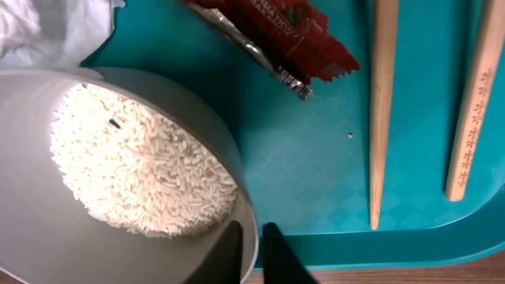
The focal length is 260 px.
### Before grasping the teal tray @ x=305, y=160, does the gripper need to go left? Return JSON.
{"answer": false}

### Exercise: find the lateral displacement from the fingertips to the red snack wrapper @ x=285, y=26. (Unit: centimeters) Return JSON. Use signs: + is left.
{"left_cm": -1.0}

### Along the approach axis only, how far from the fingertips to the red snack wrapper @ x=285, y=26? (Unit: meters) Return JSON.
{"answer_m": 0.013}

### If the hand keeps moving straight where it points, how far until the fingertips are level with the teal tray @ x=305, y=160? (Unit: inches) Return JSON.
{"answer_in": 1.7}

